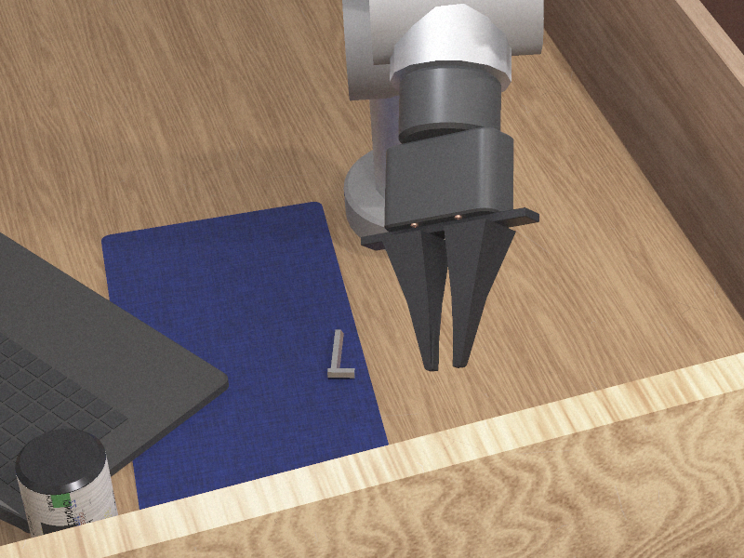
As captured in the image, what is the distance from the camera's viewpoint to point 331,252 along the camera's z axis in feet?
6.01

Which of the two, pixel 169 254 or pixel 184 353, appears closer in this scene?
pixel 184 353

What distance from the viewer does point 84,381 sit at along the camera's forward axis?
1.71 metres

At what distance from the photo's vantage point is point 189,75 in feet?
6.75

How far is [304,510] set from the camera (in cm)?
82.6

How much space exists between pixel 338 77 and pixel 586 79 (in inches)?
11.03

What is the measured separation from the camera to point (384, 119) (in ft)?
5.81

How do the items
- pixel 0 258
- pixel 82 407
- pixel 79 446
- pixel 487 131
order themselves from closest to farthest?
pixel 487 131, pixel 79 446, pixel 82 407, pixel 0 258

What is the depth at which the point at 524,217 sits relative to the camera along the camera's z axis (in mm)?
1269

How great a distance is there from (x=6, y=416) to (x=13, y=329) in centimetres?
10.7

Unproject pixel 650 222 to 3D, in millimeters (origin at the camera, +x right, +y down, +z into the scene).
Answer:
(250, -51, 1843)

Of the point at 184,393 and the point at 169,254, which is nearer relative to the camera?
the point at 184,393

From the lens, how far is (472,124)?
1.30m

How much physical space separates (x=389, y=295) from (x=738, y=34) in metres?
1.81

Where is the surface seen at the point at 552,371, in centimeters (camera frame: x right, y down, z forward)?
(15.0, 7.7, 170.4)

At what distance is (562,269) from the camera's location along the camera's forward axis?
1.80 metres

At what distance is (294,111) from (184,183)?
14.7 centimetres
